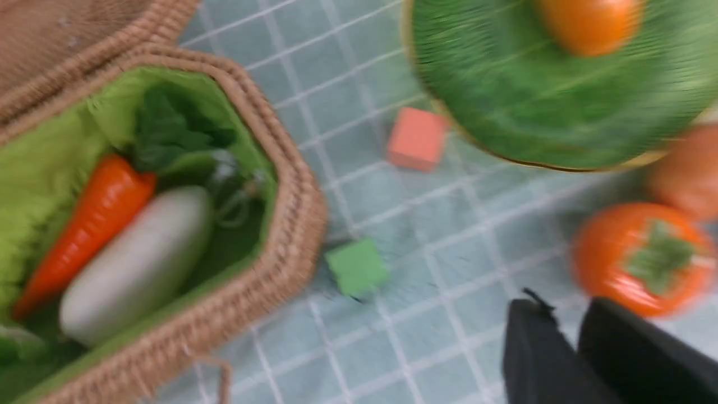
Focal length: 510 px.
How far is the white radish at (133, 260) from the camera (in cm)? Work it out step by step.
Actual size ≈ 5.5 cm
Edges: (112, 239), (169, 296)
Size in the image = √((169 − 112)² + (296 − 239)²) = 81 px
Depth = focal length × actual size / size in the image = 510 × 5.5 / 81 = 34.6 cm
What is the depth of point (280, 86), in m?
0.442
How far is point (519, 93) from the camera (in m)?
0.403
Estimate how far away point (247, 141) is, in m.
0.306
